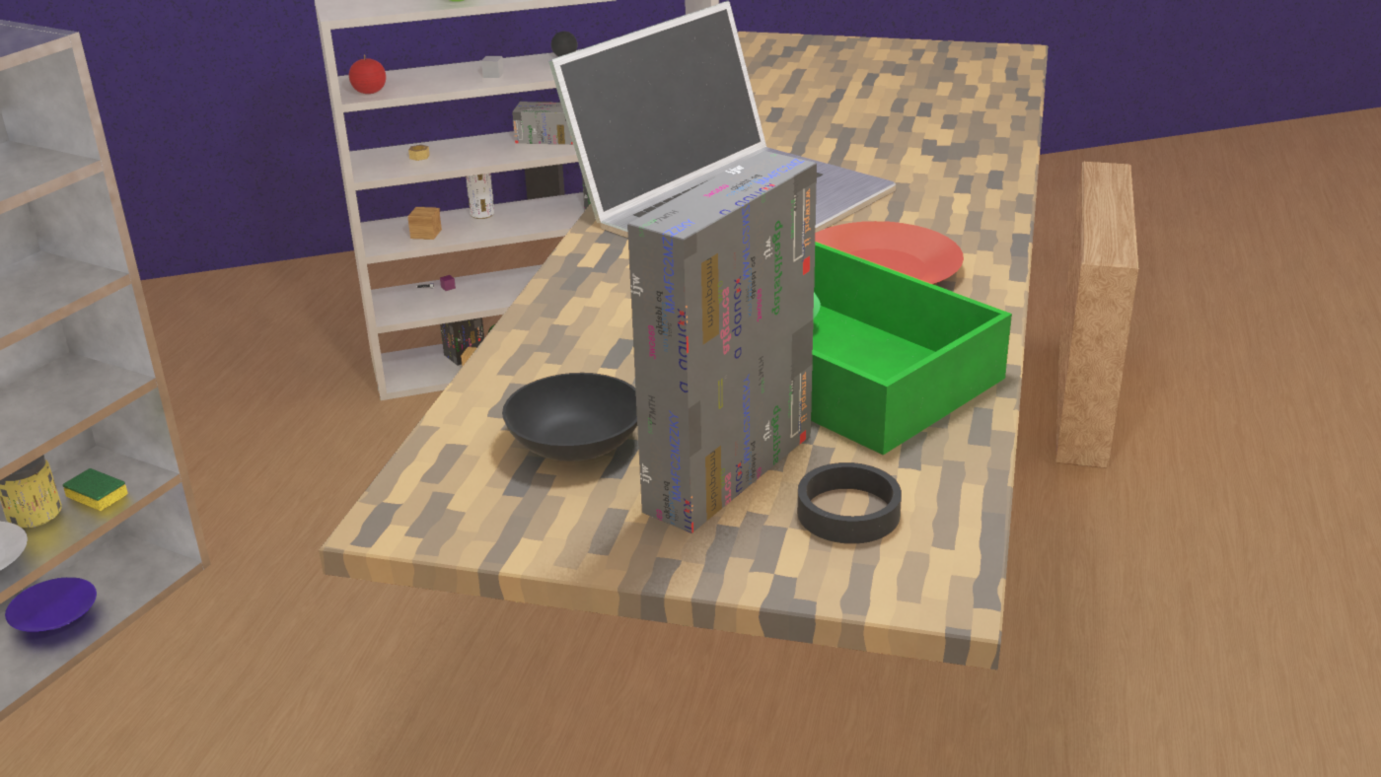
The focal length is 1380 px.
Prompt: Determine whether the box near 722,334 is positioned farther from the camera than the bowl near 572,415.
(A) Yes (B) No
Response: B

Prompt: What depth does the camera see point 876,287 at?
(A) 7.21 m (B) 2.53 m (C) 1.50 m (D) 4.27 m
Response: C

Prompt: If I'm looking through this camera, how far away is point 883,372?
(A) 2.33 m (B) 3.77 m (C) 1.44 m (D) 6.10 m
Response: C

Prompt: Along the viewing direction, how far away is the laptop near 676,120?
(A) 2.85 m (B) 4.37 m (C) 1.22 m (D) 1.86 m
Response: D

